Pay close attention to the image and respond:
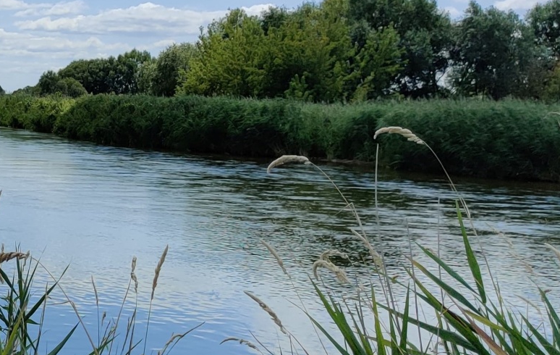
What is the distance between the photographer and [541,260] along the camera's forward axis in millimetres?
8693

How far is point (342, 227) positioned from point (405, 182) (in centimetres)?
675

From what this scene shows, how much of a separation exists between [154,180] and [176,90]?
30289 millimetres

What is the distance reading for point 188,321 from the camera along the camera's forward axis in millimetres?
5657

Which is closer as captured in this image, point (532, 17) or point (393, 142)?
point (393, 142)

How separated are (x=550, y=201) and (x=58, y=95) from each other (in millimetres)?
32732

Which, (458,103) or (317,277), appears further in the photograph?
(458,103)

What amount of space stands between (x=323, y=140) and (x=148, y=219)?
1304 centimetres

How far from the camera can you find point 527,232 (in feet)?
34.9

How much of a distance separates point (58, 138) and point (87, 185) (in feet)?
61.8

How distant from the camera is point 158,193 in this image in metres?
13.8

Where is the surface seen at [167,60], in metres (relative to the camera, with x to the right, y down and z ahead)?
(-7.87, -8.18, 57.97)

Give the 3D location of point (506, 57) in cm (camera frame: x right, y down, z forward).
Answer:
(1217, -645, 4425)

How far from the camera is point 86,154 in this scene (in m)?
22.9

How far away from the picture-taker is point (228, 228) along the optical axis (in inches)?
403

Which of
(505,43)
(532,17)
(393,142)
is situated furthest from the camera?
(532,17)

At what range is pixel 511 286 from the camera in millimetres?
7264

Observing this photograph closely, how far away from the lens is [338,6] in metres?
47.7

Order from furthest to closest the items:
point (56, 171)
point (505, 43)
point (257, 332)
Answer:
1. point (505, 43)
2. point (56, 171)
3. point (257, 332)

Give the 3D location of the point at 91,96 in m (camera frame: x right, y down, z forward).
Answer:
(-7.87, -3.37, 34.65)

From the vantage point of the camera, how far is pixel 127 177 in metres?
16.5

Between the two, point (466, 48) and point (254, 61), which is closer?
point (254, 61)

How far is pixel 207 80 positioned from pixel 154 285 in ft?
117
